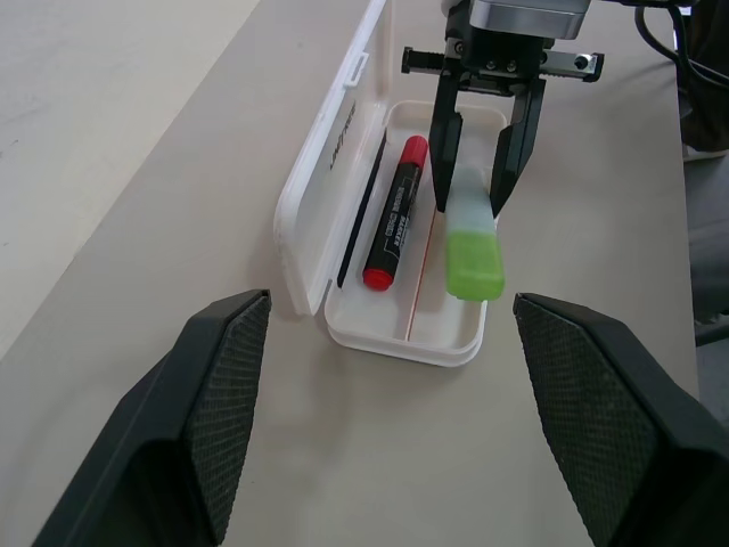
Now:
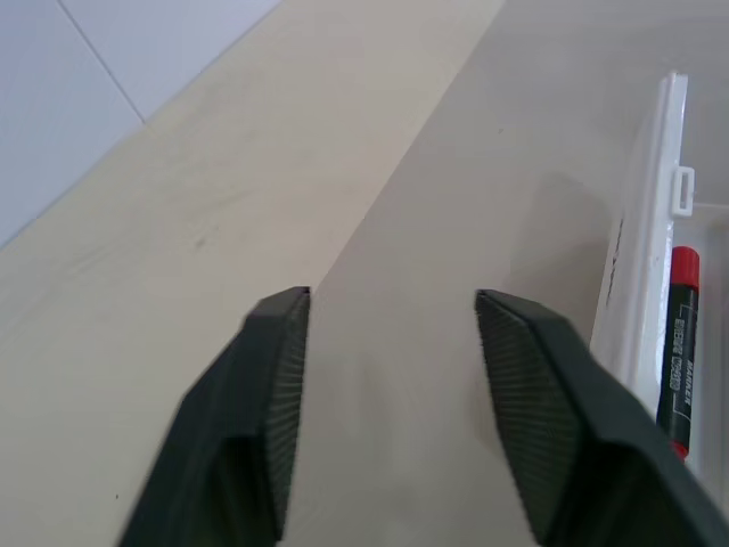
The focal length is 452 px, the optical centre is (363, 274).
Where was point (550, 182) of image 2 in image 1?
hidden
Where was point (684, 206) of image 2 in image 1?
[353, 79]
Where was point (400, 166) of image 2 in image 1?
[203, 78]
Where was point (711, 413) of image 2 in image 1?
[416, 252]
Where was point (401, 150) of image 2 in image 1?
[205, 63]
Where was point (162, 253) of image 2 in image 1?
out of view
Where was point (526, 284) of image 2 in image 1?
hidden
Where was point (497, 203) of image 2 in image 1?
[285, 108]
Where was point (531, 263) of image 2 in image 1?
hidden
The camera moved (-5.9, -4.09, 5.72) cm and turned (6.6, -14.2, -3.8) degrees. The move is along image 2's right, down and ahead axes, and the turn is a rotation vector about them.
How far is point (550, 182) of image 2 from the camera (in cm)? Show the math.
In image 1: hidden, so can't triangulate
Depth by eye ≈ 32.2 cm
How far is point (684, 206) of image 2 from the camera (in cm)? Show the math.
In image 1: (353, 79)
Lens distortion: small
Corrected for the turn = (353, 79) rotated by (-6.6, 14.2, 3.8) degrees = (476, 137)
Disparity in x = 476 - 684 = -208 px
Pixels from centre = 476 - 363 = 113 px
Depth = (focal length × move right - pixels from centre × move ahead) / disparity = (452 × (-5.9) - 113 × 5.72) / (-208) = (-2666.8 - 646.36) / (-208) = -3313.16 / (-208) = 15.9 cm
